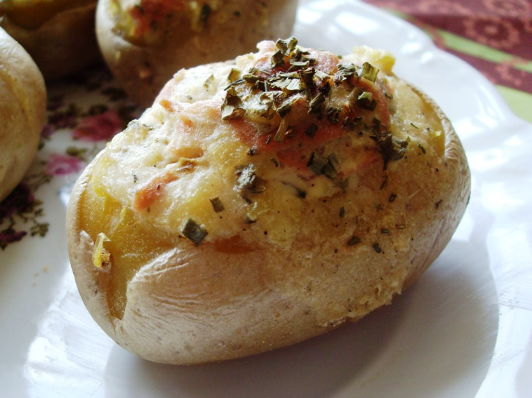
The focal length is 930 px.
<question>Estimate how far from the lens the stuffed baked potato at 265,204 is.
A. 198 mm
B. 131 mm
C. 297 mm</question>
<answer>A.</answer>
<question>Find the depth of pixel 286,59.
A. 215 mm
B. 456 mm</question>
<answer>A.</answer>
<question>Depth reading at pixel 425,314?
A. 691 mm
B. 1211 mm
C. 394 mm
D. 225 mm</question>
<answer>D.</answer>
